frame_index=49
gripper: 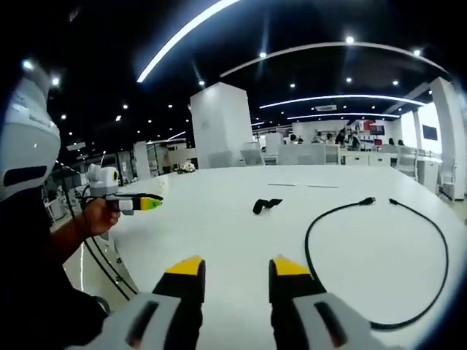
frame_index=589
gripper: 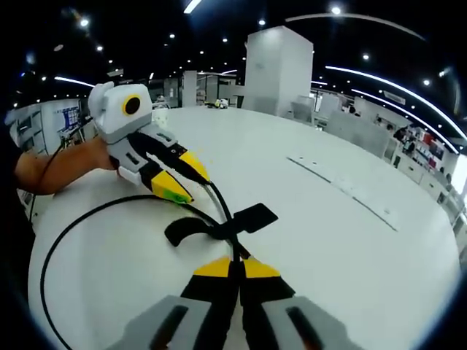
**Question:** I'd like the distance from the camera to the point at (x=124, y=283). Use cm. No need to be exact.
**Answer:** 9cm

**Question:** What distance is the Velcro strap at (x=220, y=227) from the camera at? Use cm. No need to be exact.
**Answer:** 16cm

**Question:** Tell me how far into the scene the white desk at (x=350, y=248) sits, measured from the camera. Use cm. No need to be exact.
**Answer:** 13cm

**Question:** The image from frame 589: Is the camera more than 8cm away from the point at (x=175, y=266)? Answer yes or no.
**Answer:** Yes

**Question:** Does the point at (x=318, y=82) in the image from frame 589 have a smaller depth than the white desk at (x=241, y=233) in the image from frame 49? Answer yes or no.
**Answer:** No

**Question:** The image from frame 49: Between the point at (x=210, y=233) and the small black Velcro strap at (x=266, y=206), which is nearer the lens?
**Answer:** The point at (x=210, y=233)

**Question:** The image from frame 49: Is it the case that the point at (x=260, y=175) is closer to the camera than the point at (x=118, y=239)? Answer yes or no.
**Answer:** No

